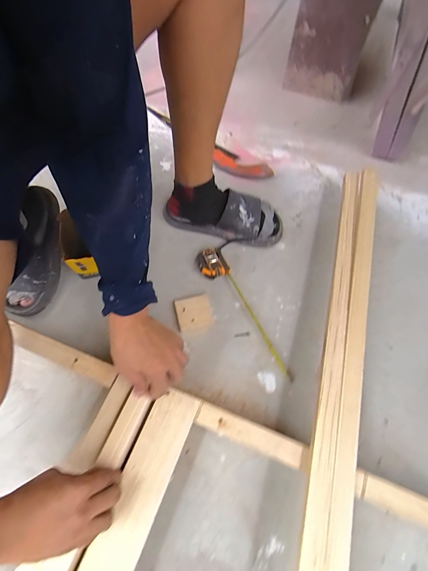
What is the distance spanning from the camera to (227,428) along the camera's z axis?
431mm

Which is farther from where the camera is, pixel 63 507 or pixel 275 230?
pixel 275 230

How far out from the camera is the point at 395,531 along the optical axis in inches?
16.45

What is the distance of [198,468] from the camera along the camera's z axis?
464 millimetres

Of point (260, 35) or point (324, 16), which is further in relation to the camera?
point (260, 35)

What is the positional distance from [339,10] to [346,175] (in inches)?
15.30

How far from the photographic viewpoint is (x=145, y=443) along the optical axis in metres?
0.427

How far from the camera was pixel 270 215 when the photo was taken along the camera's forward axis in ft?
2.068

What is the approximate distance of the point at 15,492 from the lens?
31.5cm

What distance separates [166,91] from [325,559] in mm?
722

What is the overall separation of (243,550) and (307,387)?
0.895 ft

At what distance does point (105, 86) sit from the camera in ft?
0.842

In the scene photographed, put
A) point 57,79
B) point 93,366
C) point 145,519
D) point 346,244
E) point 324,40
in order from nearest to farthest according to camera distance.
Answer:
point 57,79 → point 145,519 → point 93,366 → point 346,244 → point 324,40

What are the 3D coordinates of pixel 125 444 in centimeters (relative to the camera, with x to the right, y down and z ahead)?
(-13.7, 24.7, 42.0)

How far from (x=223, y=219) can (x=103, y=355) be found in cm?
37.5

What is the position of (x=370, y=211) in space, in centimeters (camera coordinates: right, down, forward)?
(33.5, -15.8, 57.8)

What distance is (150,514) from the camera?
0.388 meters

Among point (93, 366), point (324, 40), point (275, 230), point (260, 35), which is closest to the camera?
point (93, 366)

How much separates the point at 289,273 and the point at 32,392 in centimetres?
58.7

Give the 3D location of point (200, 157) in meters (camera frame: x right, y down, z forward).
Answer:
(-0.024, -0.231, 0.489)

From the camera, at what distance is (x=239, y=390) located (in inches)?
20.36

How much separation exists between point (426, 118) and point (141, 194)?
0.634 meters

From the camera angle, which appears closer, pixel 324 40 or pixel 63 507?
pixel 63 507
